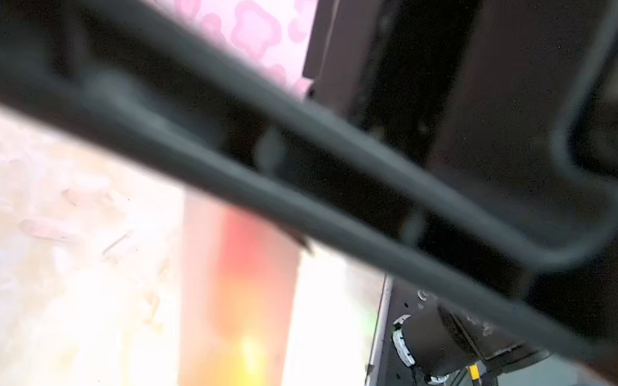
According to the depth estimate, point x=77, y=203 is 12 inches from the camera.
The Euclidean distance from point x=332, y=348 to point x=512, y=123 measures 15 inches.
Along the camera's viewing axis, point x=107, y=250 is 12 inches out.
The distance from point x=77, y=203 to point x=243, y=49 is 18 inches.
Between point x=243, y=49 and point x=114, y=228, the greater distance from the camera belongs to point x=243, y=49.
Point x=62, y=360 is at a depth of 9 inches.
